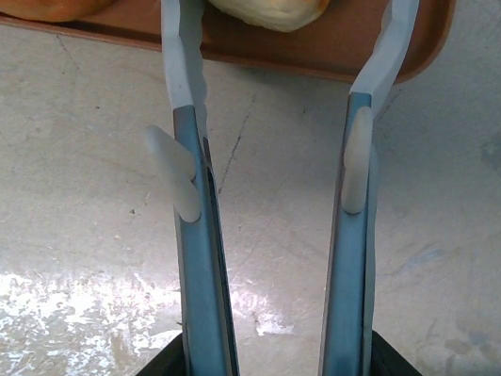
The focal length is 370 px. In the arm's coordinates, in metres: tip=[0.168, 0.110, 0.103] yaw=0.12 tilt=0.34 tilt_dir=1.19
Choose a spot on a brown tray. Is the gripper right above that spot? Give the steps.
Brown tray: pixel (271, 52)
Spot straight below the gripper: (245, 252)
Gap right in the picture ~ 0.014 m
Gap up in the picture ~ 0.097 m
Picture right, in the arm's axes = (cos(yaw), sin(yaw)) = (cos(0.12), sin(0.12)) = (0.993, 0.120)
Picture up, in the arm's axes = (-sin(yaw), cos(yaw)) = (-0.120, 0.993)
Move = gap right * picture right + gap up * picture up = 0.014 * (0.993, 0.120) + 0.097 * (-0.120, 0.993) = (0.002, 0.098) m
New position = tip + move = (0.168, 0.110) + (0.002, 0.098) = (0.170, 0.208) m
Distance to move = sqrt(0.002**2 + 0.098**2) = 0.098 m
Lined up (within 0.02 m)? 0.098 >= 0.02, so no
